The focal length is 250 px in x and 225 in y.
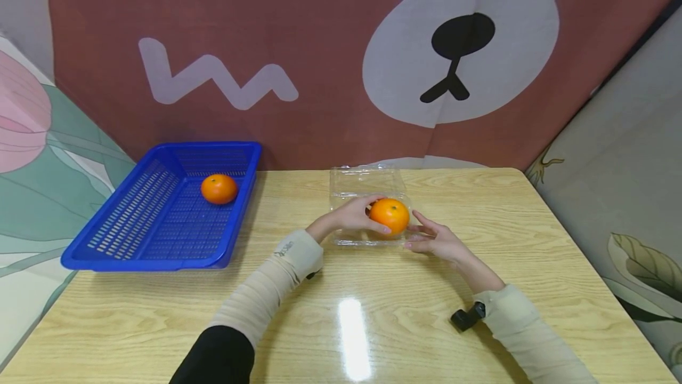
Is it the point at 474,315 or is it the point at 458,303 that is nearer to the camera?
the point at 474,315

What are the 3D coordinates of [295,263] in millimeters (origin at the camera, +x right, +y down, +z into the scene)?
(-63, 116, 368)

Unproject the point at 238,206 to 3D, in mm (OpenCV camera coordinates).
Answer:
(-188, 30, 473)

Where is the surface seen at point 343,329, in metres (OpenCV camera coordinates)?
(0.009, 0.248, 0.409)

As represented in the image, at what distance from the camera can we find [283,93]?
49.3 centimetres

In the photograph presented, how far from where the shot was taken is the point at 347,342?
0.395 m

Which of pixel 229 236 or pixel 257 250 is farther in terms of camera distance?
pixel 257 250

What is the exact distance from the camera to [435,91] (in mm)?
497

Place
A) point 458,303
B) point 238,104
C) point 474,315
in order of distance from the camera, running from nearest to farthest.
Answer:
point 474,315, point 458,303, point 238,104

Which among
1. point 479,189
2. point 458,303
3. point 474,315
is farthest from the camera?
point 479,189

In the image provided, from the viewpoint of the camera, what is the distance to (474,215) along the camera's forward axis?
56.5cm

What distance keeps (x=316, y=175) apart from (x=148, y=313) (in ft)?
1.502

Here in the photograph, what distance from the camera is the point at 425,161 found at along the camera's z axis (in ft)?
2.131

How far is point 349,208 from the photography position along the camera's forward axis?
1.473 ft

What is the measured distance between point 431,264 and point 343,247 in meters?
0.175

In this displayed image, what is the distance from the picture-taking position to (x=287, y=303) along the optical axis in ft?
1.460

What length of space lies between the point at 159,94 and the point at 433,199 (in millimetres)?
642

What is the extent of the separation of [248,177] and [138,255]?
11.14 inches

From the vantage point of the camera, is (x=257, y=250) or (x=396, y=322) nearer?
(x=396, y=322)

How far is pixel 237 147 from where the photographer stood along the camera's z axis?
0.608 m

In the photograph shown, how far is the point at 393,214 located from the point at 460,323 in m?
0.214

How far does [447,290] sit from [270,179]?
1.621 feet

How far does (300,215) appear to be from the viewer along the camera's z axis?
1.913ft
